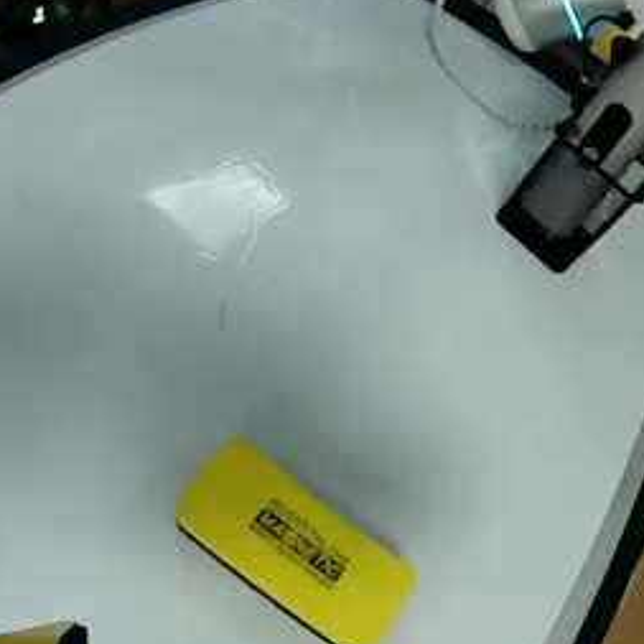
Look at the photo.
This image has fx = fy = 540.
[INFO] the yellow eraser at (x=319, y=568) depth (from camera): 9.0 inches
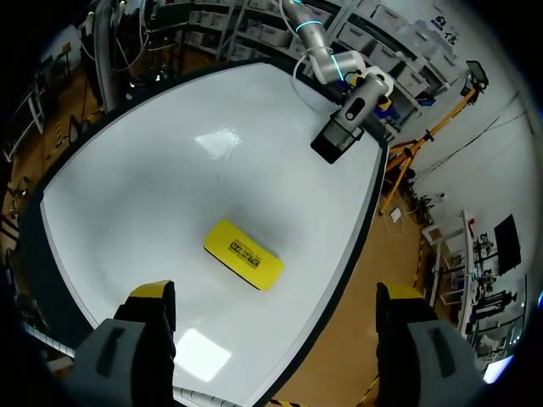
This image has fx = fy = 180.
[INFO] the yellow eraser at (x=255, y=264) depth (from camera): 9.0 inches
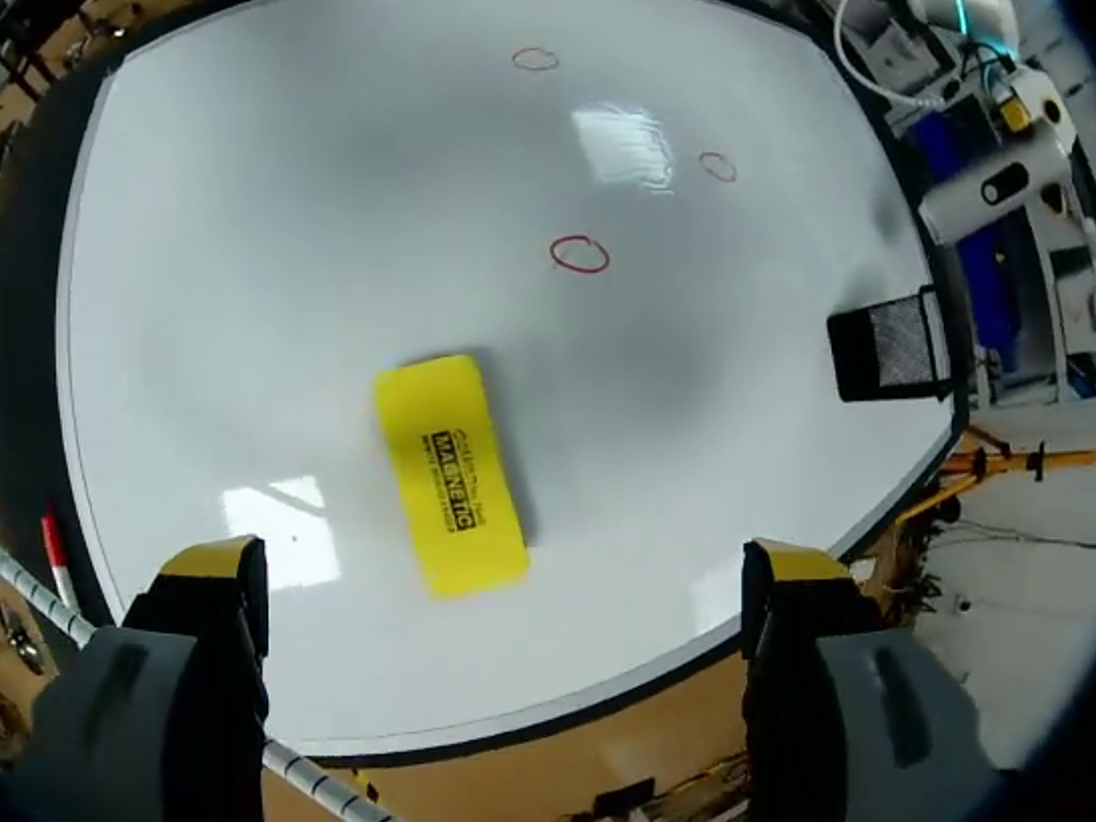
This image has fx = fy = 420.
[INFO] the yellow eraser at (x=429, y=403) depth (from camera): 7.3 inches
